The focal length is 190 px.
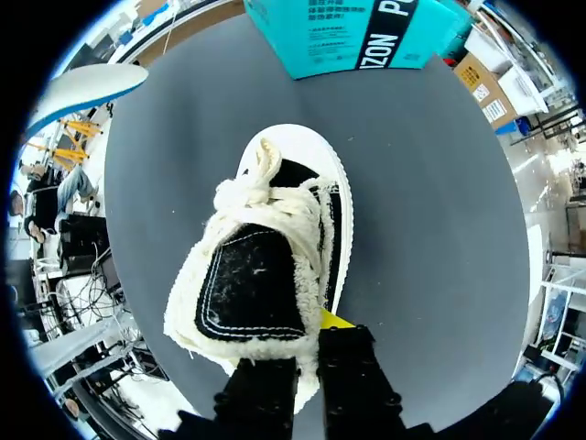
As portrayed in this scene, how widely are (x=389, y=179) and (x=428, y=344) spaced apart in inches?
8.29

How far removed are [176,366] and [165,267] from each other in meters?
0.158

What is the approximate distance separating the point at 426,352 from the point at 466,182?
0.756 ft

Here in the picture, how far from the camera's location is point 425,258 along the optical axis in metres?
0.183

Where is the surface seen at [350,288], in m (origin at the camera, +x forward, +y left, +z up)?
(0.184, -0.045, -0.055)

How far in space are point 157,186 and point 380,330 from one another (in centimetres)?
32.4

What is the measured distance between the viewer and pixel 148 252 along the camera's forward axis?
0.190 meters

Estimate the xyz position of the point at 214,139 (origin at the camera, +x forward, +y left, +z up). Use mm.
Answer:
(190, 107, 111)

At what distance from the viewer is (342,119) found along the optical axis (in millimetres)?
188

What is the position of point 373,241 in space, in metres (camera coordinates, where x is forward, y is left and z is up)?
(0.185, -0.067, -0.008)

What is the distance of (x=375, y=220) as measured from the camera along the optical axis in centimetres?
18.5

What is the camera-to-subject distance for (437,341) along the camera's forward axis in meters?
0.180

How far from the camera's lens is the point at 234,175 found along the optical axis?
0.188 meters

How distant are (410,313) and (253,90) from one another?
0.331 metres

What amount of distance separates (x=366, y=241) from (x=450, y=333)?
186 mm

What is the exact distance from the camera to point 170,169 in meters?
0.191

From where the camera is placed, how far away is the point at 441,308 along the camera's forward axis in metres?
0.181

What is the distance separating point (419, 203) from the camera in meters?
0.185
